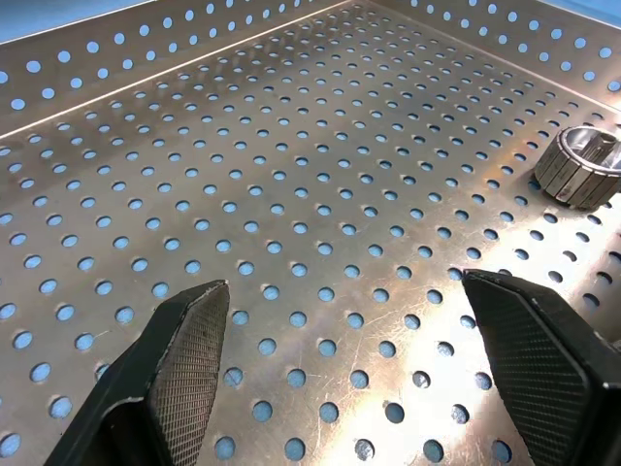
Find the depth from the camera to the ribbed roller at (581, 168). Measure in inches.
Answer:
roughly 7.0 in
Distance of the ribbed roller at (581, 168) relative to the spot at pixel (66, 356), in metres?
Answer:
roughly 0.232 m
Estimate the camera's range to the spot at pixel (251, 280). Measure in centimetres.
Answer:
roughly 15.6 cm
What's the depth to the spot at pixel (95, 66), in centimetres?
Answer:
roughly 21.0 cm
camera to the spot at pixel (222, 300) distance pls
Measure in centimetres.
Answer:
roughly 11.1 cm
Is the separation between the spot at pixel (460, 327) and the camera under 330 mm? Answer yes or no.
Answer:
yes
